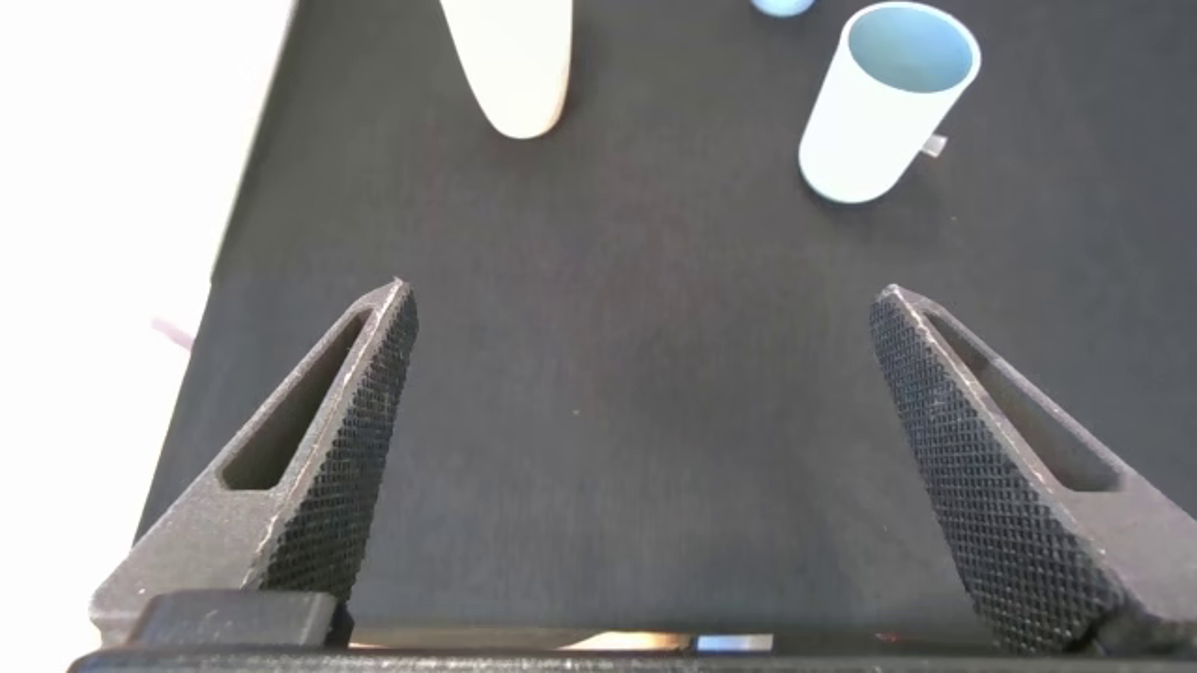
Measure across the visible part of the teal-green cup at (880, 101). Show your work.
Actual span ≈ 6.7 cm
Endpoints: (831, 65), (929, 137)
Apparent span = √((929 − 831)² + (137 − 65)²) = 122 px
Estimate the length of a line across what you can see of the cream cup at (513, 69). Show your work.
Actual span ≈ 6.9 cm
Endpoints: (462, 69), (569, 69)
Apparent span = 569 − 462 = 107 px
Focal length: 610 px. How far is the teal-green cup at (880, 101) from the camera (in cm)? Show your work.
Depth = focal length × actual span / apparent span = 610 × 6.7 / 122 = 33.5 cm
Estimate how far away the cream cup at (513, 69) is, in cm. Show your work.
Depth = focal length × actual span / apparent span = 610 × 6.9 / 107 = 39.3 cm
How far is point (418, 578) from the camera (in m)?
0.31
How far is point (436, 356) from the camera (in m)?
0.36
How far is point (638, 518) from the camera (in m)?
0.32
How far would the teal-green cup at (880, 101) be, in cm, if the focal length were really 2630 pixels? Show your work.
Depth = focal length × actual span / apparent span = 2630 × 6.7 / 122 = 144.4 cm
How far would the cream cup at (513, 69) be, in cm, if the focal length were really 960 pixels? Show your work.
Depth = focal length × actual span / apparent span = 960 × 6.9 / 107 = 61.9 cm
